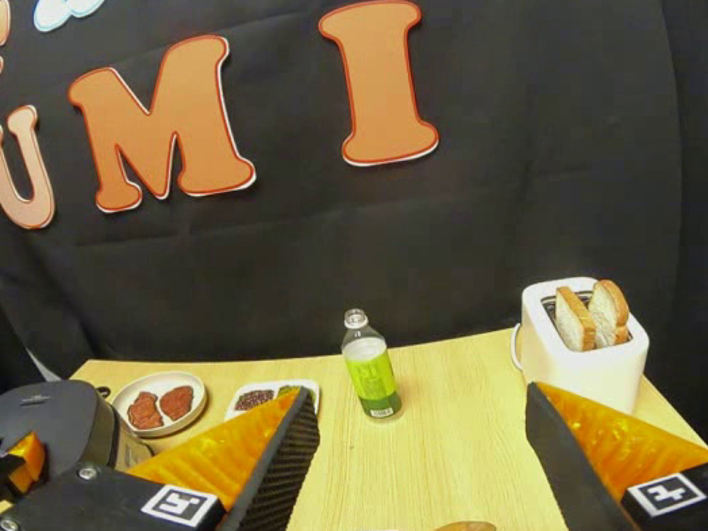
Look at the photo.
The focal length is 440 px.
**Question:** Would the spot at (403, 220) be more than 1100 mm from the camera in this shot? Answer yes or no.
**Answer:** No.

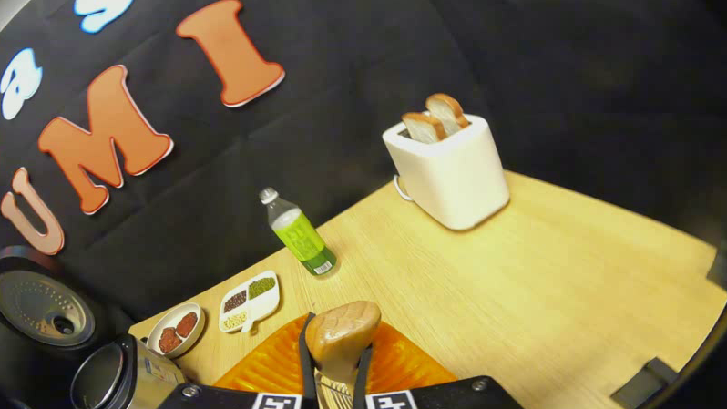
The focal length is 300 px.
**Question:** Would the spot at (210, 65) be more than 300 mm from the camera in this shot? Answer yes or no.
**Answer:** Yes.

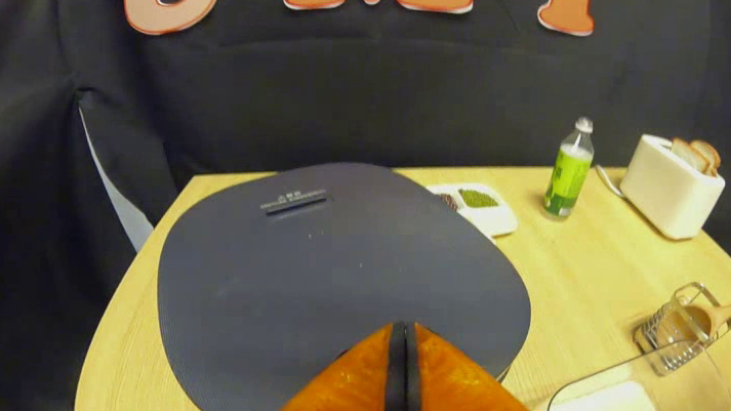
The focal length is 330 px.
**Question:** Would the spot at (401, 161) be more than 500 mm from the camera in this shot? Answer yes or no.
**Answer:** Yes.

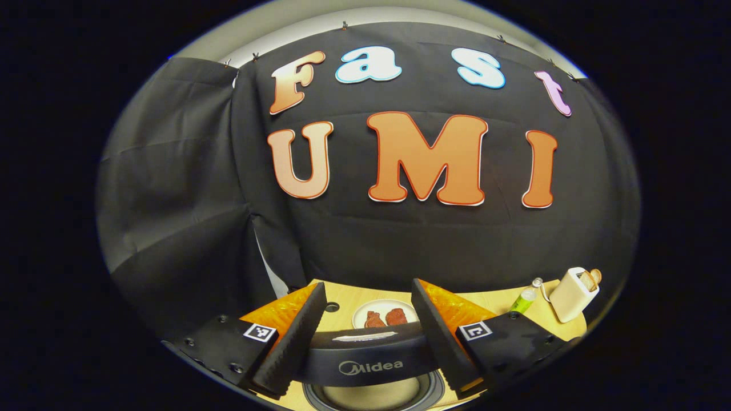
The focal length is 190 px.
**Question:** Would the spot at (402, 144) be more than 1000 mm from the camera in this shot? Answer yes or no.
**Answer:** No.

